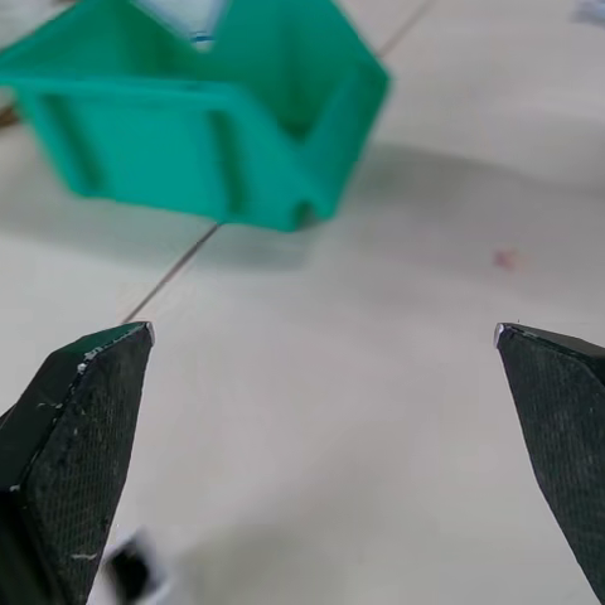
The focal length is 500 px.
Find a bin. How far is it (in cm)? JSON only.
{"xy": [247, 129], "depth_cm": 22.0}
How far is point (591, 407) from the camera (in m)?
0.071
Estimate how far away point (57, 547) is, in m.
0.062
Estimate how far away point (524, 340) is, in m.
0.093
